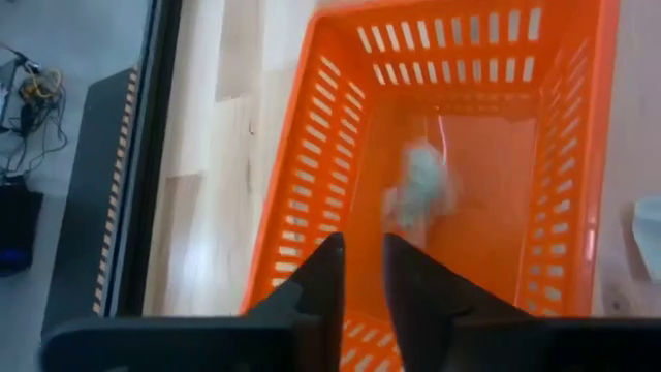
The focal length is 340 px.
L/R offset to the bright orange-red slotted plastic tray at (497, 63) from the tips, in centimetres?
6.4 cm right
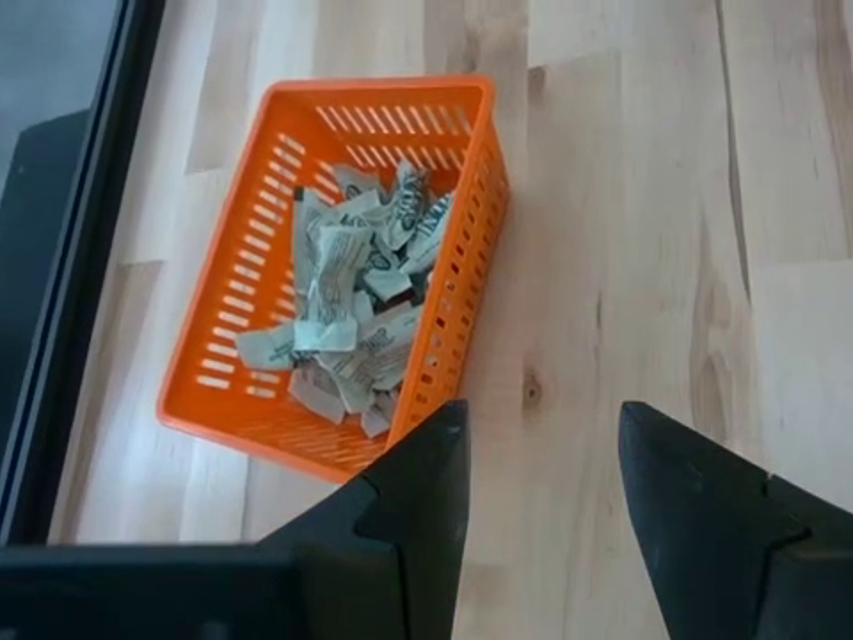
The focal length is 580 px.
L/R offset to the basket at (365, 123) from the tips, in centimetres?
6.7 cm left
